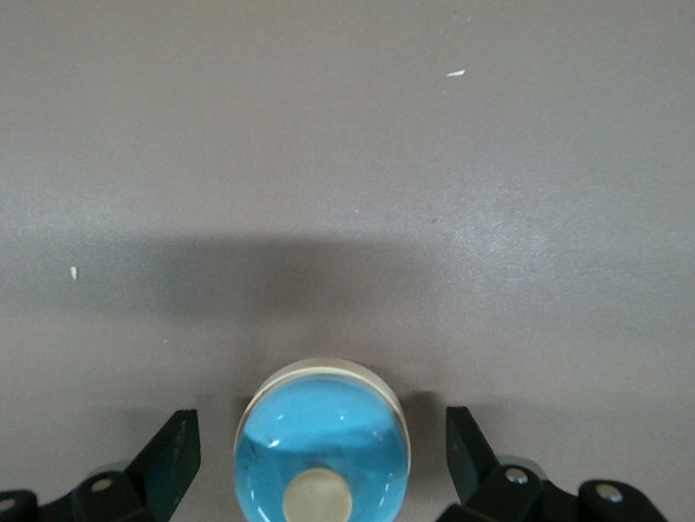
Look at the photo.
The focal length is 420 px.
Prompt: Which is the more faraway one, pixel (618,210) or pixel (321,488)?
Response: pixel (618,210)

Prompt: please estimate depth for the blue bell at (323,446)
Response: 0.127 m

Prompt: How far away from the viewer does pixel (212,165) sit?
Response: 0.161 m

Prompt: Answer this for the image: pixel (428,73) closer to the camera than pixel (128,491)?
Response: no

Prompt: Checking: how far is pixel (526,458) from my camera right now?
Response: 0.157 m

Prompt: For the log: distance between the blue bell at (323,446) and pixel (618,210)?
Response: 0.134 m

